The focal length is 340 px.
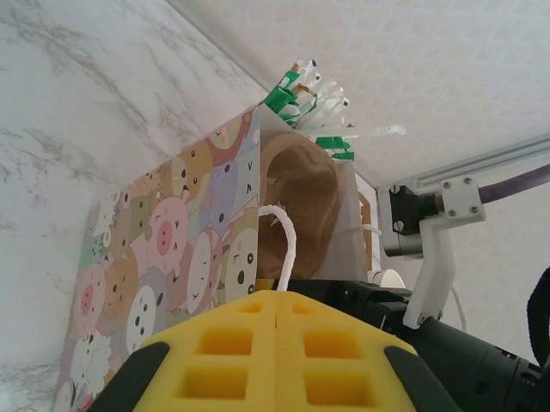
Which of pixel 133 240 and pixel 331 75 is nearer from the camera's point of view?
pixel 133 240

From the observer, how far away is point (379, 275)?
468mm

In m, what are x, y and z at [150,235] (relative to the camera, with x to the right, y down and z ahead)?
(-0.084, 0.021, 0.229)

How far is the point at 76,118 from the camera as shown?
0.389 m

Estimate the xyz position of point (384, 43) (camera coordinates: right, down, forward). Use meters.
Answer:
(0.205, -0.299, 0.612)

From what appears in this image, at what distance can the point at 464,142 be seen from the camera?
0.839 meters

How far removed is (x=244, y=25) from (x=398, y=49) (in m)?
0.289

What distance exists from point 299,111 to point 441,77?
0.461 meters

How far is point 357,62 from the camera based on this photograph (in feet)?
2.150

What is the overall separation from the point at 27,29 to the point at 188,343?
46.2 cm

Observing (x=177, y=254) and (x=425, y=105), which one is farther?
(x=425, y=105)

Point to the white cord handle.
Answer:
(290, 245)

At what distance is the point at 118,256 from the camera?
269 millimetres

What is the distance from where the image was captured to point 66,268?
34.1 centimetres

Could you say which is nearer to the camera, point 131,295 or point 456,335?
point 456,335

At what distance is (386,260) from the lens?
37.47 inches

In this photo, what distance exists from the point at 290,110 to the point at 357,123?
51.0 cm

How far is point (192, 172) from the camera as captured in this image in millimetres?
204
